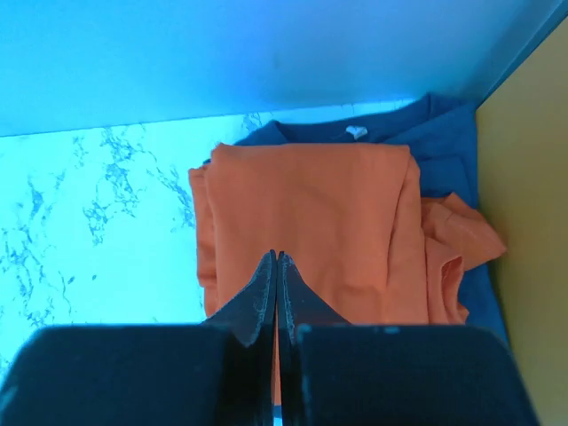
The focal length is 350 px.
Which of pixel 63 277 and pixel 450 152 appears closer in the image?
pixel 450 152

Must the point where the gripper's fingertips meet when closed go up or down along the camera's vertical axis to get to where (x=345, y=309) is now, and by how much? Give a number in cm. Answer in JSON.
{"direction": "down", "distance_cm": 4.9}

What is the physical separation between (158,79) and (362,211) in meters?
0.216

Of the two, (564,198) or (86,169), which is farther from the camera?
(86,169)

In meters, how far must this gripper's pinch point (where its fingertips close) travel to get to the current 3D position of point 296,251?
0.106

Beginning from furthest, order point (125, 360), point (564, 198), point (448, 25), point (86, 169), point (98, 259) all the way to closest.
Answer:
point (86, 169) → point (98, 259) → point (448, 25) → point (564, 198) → point (125, 360)

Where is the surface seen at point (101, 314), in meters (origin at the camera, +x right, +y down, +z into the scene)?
(-0.185, 0.103, 0.351)

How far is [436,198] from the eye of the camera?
289 mm

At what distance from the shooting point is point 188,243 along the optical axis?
0.354m

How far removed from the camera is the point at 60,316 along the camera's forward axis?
0.357 m

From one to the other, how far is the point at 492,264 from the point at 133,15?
33.1 centimetres

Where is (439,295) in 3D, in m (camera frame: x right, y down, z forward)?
(0.108, 0.057, 0.238)

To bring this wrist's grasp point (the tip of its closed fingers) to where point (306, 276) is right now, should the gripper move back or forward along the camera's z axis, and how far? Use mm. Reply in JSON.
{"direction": "forward", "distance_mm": 103}

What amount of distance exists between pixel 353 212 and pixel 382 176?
3.4 cm

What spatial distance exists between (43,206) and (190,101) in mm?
209

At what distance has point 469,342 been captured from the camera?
3.3 centimetres

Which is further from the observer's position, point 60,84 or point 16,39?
point 60,84

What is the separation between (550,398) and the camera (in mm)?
227

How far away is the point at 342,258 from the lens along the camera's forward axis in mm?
256

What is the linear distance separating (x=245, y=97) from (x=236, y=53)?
6.6 centimetres

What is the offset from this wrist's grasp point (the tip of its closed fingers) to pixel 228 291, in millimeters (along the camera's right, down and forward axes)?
(-38, 37, 110)

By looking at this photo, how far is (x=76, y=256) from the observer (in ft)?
1.208

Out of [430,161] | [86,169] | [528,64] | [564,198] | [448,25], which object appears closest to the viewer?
[564,198]

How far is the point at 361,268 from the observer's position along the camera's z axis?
0.257 metres

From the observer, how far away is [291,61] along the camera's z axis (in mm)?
292

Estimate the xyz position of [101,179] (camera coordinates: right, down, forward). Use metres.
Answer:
(-0.201, -0.038, 0.384)

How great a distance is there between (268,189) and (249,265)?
0.058 m
